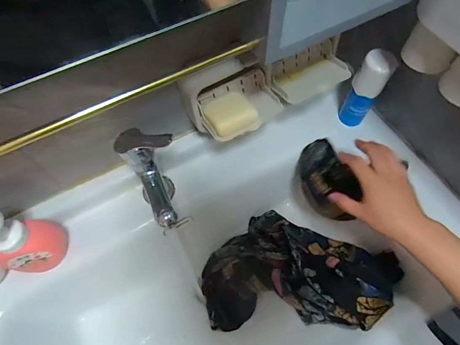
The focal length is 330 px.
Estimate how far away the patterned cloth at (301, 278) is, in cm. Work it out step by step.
Endpoints: (201, 274), (403, 274)
Physical span ≈ 37.0 cm
Apparent span = 403 − 201 = 202 px
Depth = focal length × physical span ÷ apparent span = 330 × 37.0 ÷ 202 = 60.4 cm
